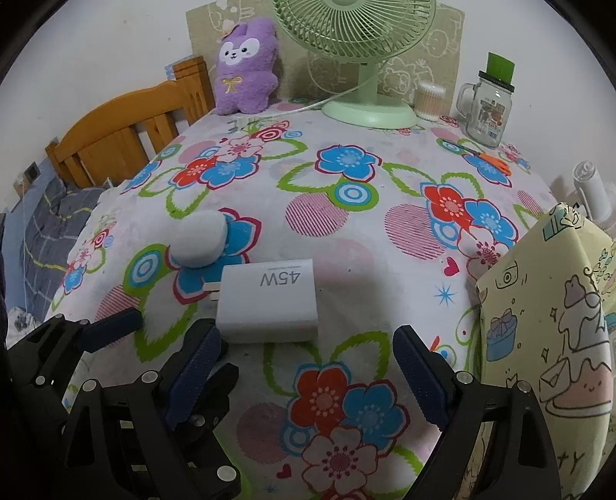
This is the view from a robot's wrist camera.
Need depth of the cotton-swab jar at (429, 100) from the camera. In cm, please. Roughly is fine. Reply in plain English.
The cotton-swab jar at (429, 100) lies at roughly 32 cm from the camera.

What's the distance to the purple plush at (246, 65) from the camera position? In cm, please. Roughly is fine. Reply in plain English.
The camera is separated from the purple plush at (246, 65) by 31 cm.

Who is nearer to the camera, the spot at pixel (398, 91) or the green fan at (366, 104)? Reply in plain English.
Between the green fan at (366, 104) and the spot at pixel (398, 91), the nearer to the camera turns out to be the green fan at (366, 104).

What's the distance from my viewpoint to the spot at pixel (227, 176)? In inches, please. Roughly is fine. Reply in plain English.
The spot at pixel (227, 176) lies at roughly 10 in from the camera.

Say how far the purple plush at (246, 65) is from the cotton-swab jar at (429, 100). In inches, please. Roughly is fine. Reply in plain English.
From the purple plush at (246, 65) to the cotton-swab jar at (429, 100) it is 13 in.

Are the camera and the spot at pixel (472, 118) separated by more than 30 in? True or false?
False.

